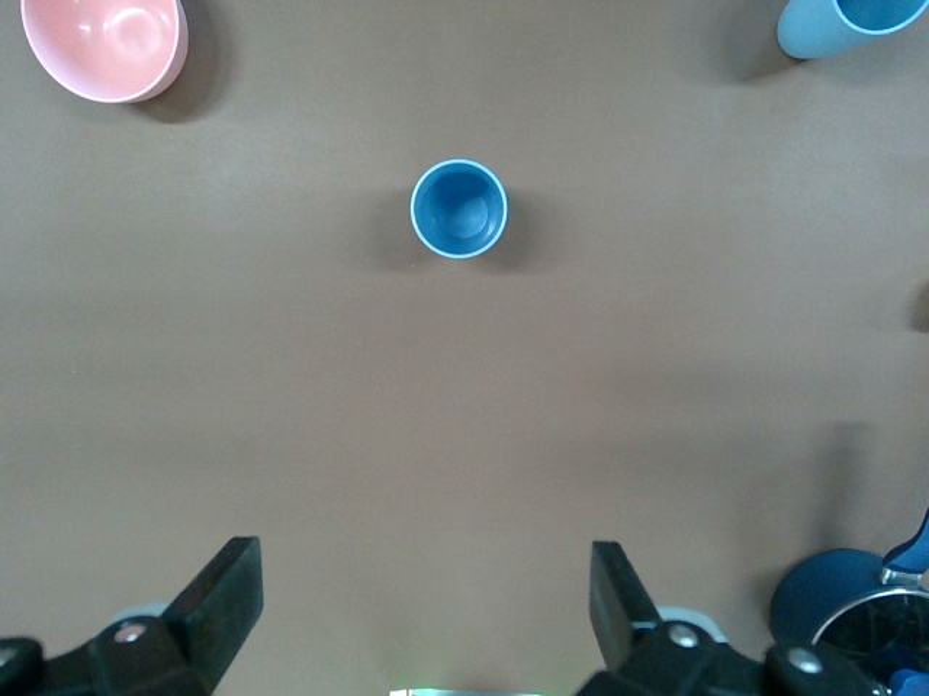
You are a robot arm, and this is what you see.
Operator: I need the approach-axis distance from the fingertips to the cup near x=459, y=206. A rough figure will do.
Robot: 0.41 m or so.
Operator: Please give the horizontal and the vertical move that line up the jaws with the cup near x=459, y=206. A rough figure will do.
Robot: Needs 0.01 m to the right and 0.15 m up to point at the cup near x=459, y=206.
